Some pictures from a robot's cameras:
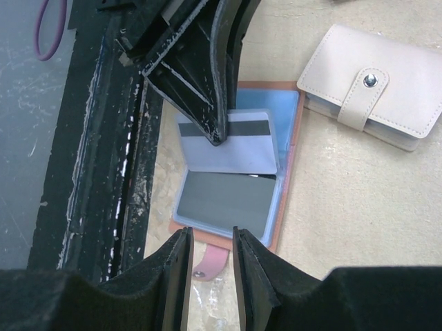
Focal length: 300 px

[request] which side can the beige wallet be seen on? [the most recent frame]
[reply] Right.
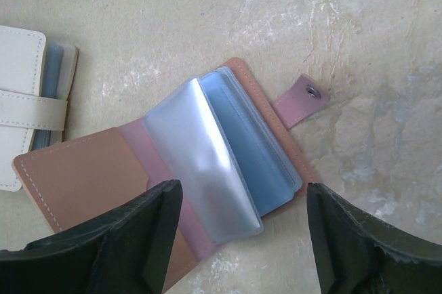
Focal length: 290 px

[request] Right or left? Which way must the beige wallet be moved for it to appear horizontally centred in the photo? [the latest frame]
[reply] Right.
